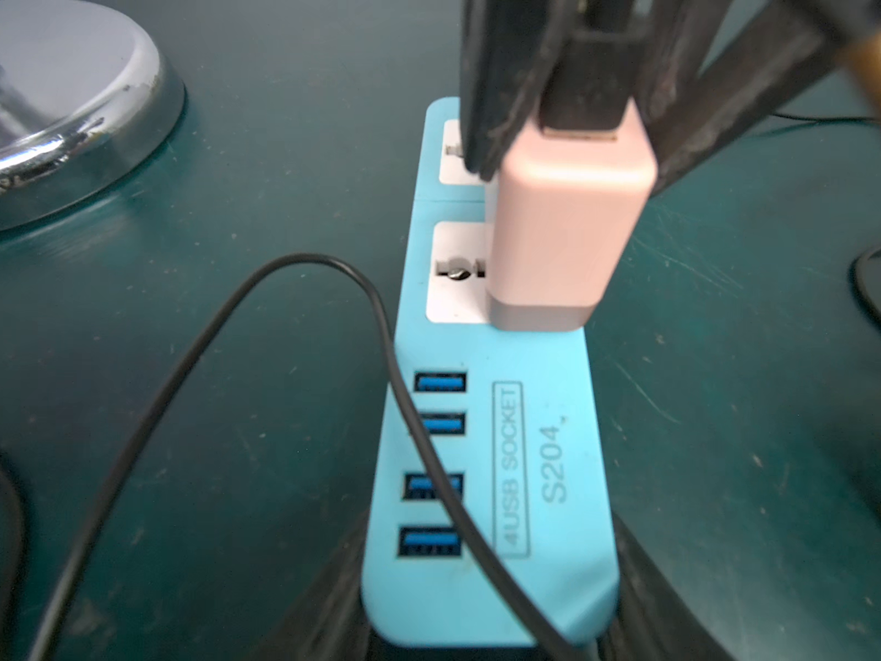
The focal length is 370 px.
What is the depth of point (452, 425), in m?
0.080
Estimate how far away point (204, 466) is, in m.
0.104
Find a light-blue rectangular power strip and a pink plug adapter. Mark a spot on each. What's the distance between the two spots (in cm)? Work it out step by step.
Light-blue rectangular power strip: pixel (516, 428), depth ≈ 8.0 cm
Pink plug adapter: pixel (567, 194), depth ≈ 6.3 cm
Offset across the image ≈ 4.3 cm
Depth offset = 8.0 - 6.3 = 1.7 cm
Distance = √(offset across the image² + depth offset²) = √(4.3² + 1.7²) = 4.6 cm
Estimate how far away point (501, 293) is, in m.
0.081
